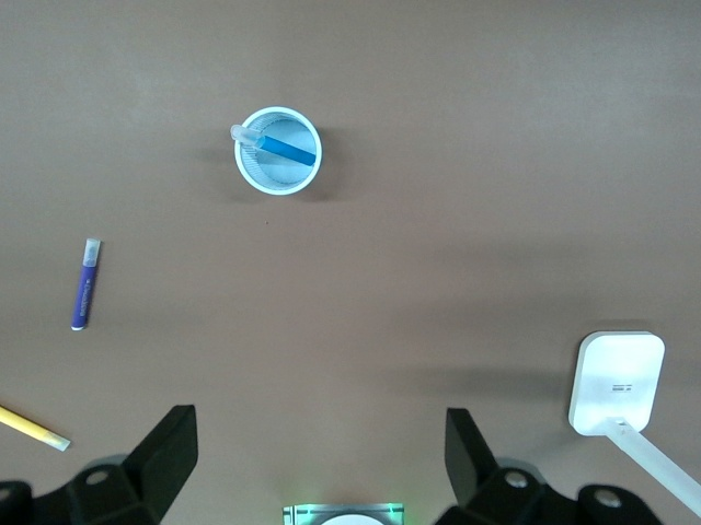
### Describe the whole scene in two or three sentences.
A round white container with a light blue marker in it stands on a plain greyish-brown surface. A purple-blue marker and a yellow marker lie to the left, and a flat white object with a long arm is at the right. Black gripper parts show along the bottom edge.

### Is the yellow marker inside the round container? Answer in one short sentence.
No, the yellow marker is not inside the container.

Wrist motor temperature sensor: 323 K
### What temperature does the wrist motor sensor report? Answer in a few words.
323 K

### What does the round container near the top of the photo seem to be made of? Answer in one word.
Plastic

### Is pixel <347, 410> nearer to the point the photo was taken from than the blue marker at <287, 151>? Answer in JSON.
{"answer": false}

